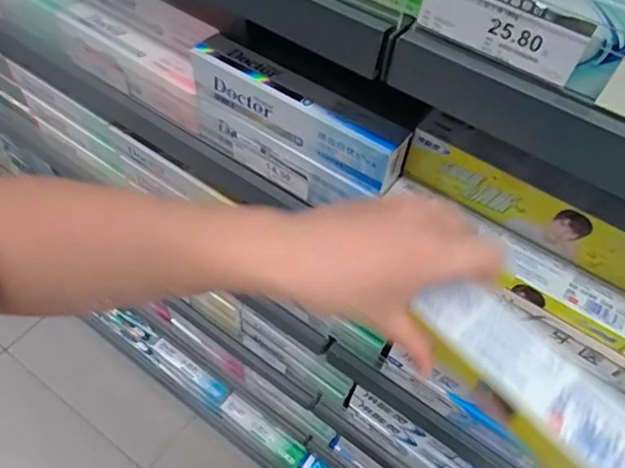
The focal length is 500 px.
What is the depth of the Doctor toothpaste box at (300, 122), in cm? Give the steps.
Edges: (191, 58), (402, 165)
True span ~ 22.9 cm
Span in the image = sqrt((402 - 191)**2 + (165 - 58)**2) = 237 px
Depth = focal length * true span / span in the image = 500 * 22.9 / 237 = 48.3 cm
